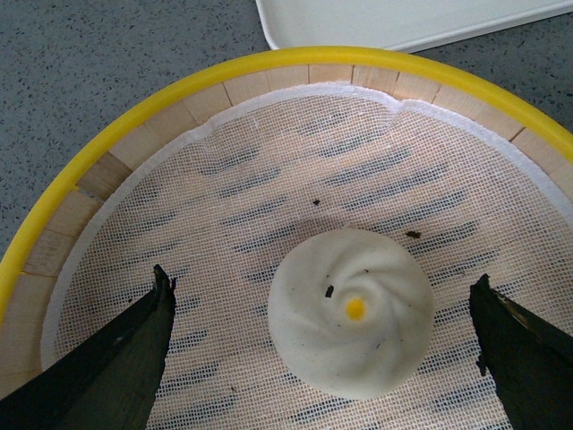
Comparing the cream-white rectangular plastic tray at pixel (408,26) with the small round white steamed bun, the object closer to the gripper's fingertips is the small round white steamed bun.
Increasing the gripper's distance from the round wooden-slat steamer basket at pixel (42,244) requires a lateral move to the right.
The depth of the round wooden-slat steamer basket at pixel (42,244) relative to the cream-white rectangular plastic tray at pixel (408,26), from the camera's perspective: closer.
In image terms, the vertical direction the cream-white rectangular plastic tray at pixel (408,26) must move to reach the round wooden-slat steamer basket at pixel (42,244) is down.
